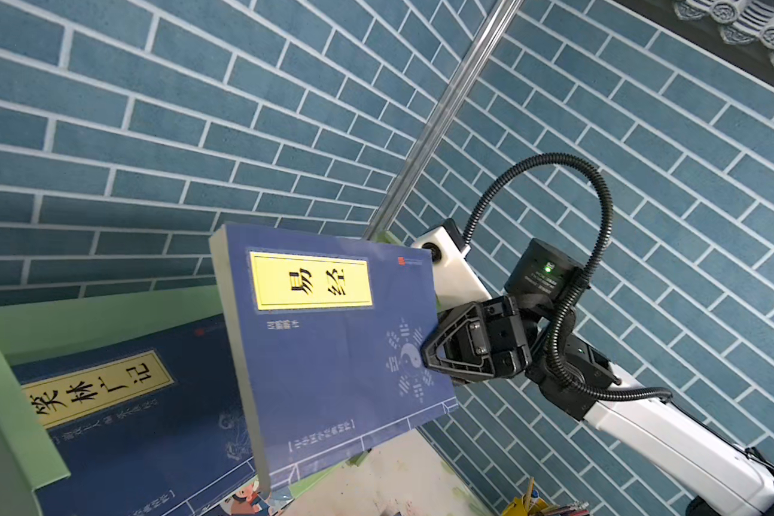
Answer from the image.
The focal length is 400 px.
the yellow label seen at <294, 282> width - 2.8 centimetres.
more distant of the navy book seen at <139, 402> / the yellow label seen at <294, 282> - The navy book.
point-to-point distance the navy book seen at <139, 402>–the yellow label seen at <294, 282> - 14.7 centimetres.
